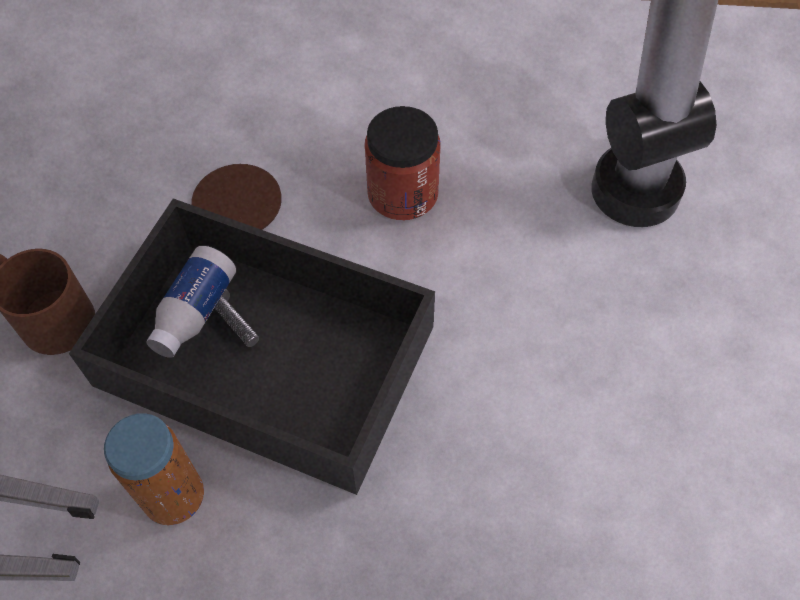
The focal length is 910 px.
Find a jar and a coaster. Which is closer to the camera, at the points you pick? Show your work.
Jar: at (154, 468), depth ≈ 75.4 cm
Coaster: at (240, 194), depth ≈ 106.1 cm
Depths: 75.4 < 106.1
Closer: jar
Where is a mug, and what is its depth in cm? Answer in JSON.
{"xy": [38, 290], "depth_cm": 98.4}
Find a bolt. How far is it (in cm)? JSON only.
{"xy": [235, 320], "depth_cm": 95.3}
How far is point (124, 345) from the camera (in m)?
0.963
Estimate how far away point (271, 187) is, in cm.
106.6
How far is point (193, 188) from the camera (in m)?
1.071
